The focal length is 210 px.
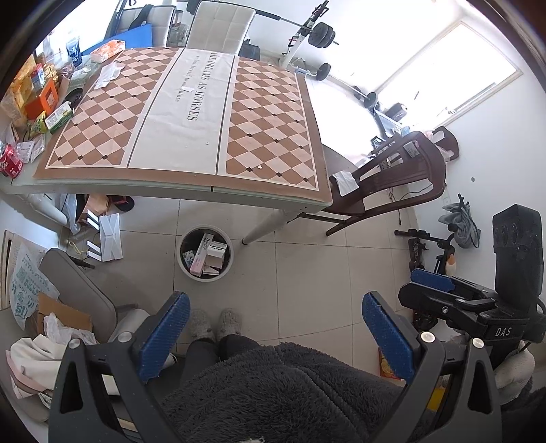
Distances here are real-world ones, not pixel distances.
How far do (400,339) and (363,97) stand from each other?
11.286 feet

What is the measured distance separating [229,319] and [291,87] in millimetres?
1144

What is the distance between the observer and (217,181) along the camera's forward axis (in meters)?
0.479

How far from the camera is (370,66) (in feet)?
6.479

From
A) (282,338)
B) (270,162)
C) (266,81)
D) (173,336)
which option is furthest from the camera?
(282,338)

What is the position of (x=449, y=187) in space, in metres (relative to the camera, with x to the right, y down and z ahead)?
(1.783, -0.446, 1.551)

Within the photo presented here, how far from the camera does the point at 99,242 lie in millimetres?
857

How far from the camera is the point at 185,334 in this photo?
37.14 inches

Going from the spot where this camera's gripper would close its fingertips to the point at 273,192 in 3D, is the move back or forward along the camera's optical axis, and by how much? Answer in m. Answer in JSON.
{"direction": "forward", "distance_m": 0.403}

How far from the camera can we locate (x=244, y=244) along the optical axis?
1.222m

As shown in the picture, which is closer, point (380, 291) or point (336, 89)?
point (380, 291)

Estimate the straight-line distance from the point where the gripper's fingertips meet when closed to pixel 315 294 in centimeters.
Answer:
127.5

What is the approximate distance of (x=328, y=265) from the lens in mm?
1418

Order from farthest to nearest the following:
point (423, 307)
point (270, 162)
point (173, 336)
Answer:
point (270, 162)
point (423, 307)
point (173, 336)

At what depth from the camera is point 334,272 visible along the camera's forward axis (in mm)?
1425

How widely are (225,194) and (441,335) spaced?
7.356 feet

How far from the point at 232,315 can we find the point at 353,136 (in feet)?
7.011

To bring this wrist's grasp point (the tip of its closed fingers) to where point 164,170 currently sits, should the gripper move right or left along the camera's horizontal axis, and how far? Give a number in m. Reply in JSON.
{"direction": "left", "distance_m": 0.260}

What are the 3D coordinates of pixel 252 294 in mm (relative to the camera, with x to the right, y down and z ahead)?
(-127, 361, 1159)

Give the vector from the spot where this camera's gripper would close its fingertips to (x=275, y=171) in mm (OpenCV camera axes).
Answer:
(1, -198, 425)

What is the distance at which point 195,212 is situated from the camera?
3.792 feet

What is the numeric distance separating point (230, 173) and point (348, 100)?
271.2 cm

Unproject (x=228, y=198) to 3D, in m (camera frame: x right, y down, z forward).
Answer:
(-0.118, -0.084, 0.518)

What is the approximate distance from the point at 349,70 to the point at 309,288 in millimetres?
2842

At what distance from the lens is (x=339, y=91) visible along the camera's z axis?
7.674ft

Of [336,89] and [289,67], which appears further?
[336,89]
